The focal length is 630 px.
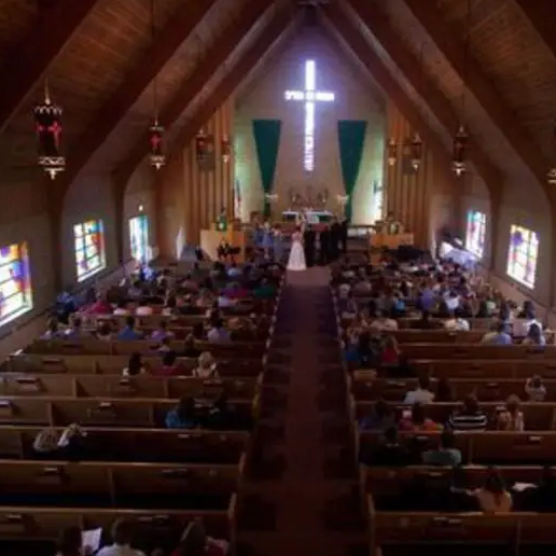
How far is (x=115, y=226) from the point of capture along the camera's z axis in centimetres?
1798

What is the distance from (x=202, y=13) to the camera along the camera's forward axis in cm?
1137

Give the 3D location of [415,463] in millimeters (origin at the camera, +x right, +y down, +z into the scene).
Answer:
(1489, 2008, 6765)

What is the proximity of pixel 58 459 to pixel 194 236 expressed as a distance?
55.9 feet

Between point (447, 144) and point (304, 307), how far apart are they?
26.1 feet

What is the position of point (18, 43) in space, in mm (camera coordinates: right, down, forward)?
(-3527, -3200, 8628)

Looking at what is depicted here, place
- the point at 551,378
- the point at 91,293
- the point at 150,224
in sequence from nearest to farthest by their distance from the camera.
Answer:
the point at 551,378
the point at 91,293
the point at 150,224

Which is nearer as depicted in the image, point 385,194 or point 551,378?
point 551,378

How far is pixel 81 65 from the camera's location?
10.9m

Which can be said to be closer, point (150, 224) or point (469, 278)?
point (469, 278)

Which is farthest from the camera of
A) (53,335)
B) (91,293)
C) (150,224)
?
(150,224)

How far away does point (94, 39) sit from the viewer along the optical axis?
10444mm

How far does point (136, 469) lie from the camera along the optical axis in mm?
6692

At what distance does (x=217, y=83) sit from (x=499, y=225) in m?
9.33

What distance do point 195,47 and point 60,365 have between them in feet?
27.1

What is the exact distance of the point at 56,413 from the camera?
8.41 metres

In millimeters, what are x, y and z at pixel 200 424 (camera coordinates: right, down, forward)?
(-930, 1770, 7737)

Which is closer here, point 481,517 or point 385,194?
point 481,517

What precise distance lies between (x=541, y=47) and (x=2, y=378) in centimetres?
940

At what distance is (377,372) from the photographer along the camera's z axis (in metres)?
9.59

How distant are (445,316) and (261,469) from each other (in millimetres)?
5931

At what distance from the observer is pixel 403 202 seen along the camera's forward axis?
23.6 metres

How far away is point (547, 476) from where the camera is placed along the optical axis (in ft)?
19.6
